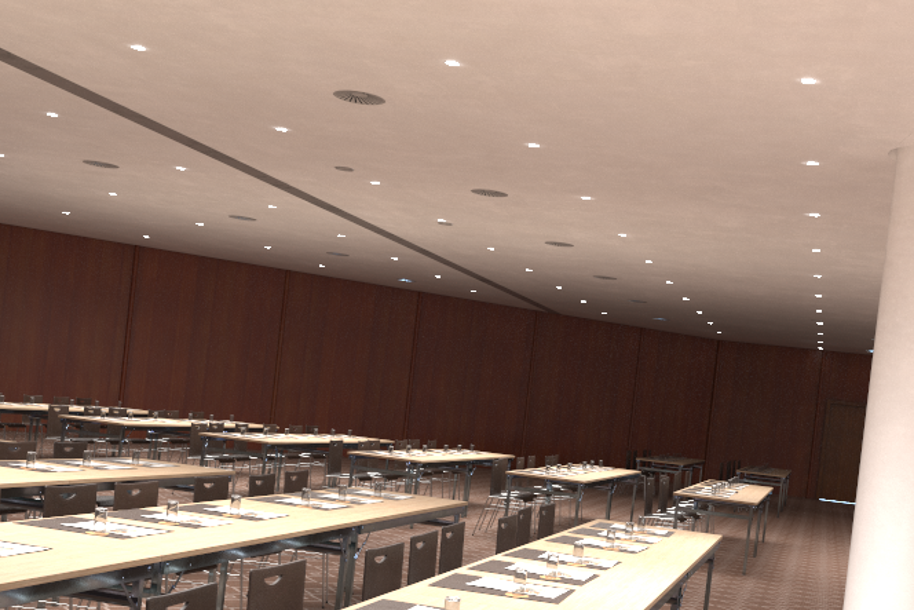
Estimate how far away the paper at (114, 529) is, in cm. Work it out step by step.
Edge pixels: (61, 523), (168, 532)
Real span ≈ 51.0 cm
Apparent span = sqrt((168 - 61)^2 + (532 - 523)^2) = 107 px
Focal length ≈ 1220 px
Distance from the camera = focal length * real span / apparent span = 1220 * 51.0 / 107 = 581.5 cm
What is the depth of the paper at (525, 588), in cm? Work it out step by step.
Edge pixels: (470, 581), (564, 596)
Real span ≈ 42.0 cm
Apparent span = sqrt((564 - 470)^2 + (596 - 581)^2) = 95 px
Distance from the camera = focal length * real span / apparent span = 1220 * 42.0 / 95 = 539.4 cm
